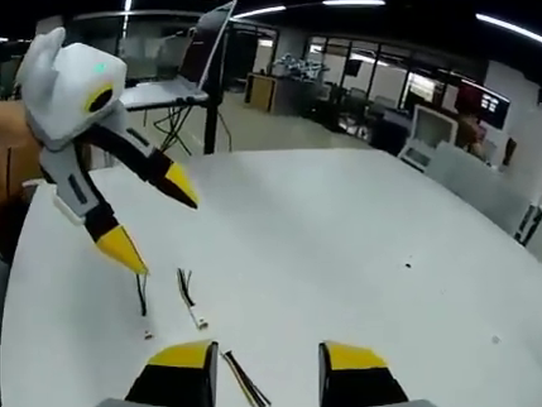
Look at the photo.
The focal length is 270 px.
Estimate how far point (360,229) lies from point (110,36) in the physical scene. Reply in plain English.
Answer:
I get 5.859 meters.
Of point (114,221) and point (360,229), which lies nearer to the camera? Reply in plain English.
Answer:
It's point (114,221).
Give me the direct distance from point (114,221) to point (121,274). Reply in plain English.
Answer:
Just about 0.139 meters.
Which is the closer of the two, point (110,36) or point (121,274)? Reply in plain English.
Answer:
Point (121,274), it seems.
